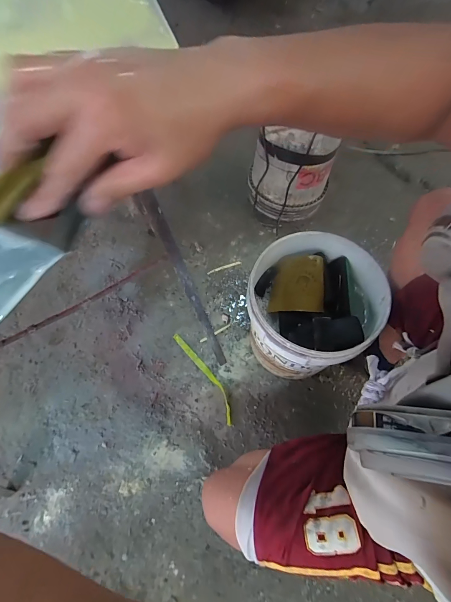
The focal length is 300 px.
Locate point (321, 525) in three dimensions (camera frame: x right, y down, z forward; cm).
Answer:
(15.1, 35.2, 47.2)

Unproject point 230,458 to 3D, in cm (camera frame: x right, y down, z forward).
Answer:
(1.4, 42.5, 81.2)

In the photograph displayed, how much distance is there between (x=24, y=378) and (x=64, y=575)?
0.903 metres

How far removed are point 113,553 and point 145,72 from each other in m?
0.953

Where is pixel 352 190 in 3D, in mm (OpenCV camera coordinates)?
(509, -445, 1207)

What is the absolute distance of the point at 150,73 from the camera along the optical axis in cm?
18.3

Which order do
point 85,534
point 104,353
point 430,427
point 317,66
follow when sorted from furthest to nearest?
point 104,353, point 85,534, point 317,66, point 430,427

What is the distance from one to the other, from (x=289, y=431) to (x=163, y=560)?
431 millimetres

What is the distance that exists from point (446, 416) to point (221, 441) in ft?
2.406

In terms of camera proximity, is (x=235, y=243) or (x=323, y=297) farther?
(x=235, y=243)

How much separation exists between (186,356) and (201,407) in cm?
15.5

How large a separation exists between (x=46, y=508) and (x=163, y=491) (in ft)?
0.983

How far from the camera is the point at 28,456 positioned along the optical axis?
2.677ft

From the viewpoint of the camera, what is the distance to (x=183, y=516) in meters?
0.752

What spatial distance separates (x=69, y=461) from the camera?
81.1 cm

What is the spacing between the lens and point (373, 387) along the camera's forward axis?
1.486 ft

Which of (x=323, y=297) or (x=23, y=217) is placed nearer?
(x=23, y=217)

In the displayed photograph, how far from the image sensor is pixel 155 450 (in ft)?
2.678

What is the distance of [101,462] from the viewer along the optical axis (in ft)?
2.642

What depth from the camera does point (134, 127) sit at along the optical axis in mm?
179

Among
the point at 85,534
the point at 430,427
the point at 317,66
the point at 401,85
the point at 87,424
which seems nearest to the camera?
the point at 430,427

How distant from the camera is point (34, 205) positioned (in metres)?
0.197

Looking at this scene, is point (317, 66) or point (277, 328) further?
point (277, 328)
